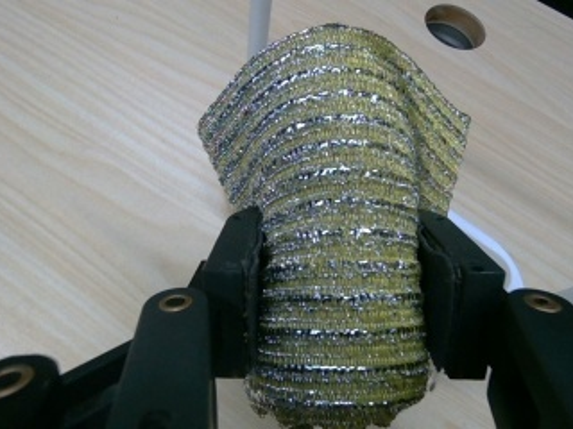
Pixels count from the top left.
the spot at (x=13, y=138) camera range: 0.215 m.
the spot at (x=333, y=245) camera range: 0.080 m.
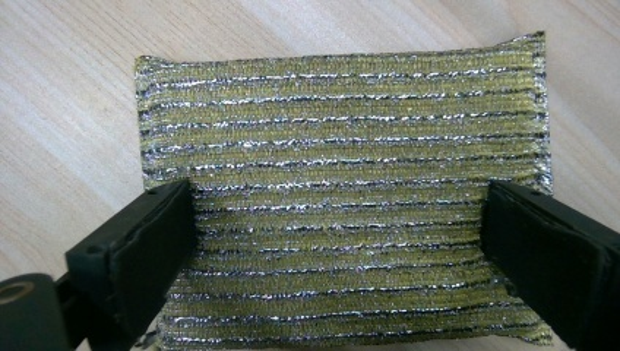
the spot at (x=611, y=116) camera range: 0.108 m.
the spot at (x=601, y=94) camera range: 0.108 m.
